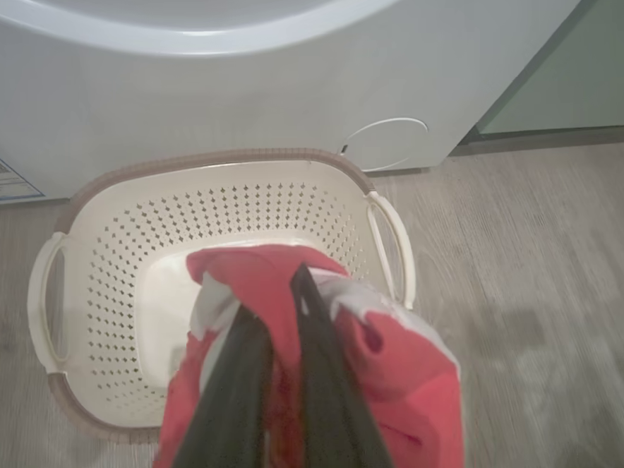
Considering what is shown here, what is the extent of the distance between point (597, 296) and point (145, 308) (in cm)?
65.3

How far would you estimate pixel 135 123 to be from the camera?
0.34 metres

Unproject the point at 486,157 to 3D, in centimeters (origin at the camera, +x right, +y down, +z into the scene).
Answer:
(29.4, -12.9, 60.7)

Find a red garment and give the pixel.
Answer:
(399, 382)

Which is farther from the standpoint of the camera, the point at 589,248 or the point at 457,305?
the point at 589,248

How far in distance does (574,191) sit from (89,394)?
745 mm

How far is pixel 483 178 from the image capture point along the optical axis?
0.59 meters

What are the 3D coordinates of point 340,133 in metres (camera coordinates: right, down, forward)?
(0.033, -0.118, 0.414)

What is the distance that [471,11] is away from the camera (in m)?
0.29

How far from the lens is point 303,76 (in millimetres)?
323

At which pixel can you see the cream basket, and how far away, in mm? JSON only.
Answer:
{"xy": [103, 269], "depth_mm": 360}

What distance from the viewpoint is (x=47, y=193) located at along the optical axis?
420 millimetres

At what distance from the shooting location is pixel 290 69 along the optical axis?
31.3 centimetres

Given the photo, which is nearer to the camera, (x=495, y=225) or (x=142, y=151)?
(x=142, y=151)

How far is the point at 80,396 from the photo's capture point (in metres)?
0.25

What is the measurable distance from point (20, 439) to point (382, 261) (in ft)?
1.50

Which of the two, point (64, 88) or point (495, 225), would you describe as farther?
point (495, 225)

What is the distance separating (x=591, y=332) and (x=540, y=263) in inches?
4.72

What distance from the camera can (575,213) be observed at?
0.59 m
